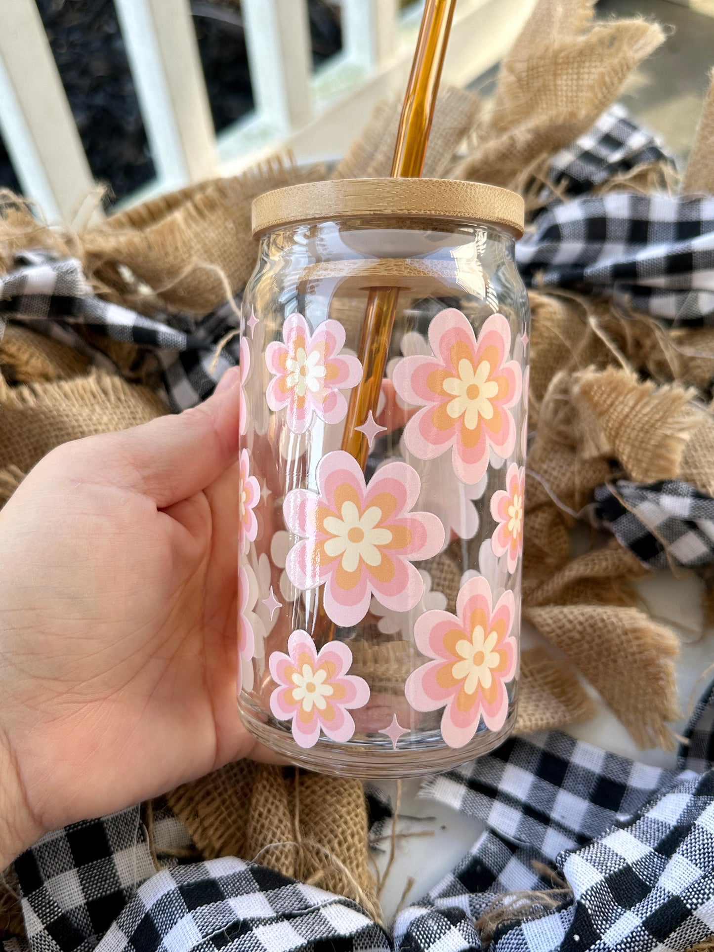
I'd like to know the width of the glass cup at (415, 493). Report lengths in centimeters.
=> 7.0 centimeters, roughly.
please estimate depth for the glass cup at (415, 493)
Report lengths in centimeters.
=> Depth: 30.5 centimeters.
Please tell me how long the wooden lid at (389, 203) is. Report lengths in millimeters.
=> close to 66 millimeters
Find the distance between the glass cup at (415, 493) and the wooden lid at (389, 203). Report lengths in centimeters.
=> Around 7.1 centimeters, point to point.
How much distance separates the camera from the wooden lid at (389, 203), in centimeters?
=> Close to 29.9 centimeters.
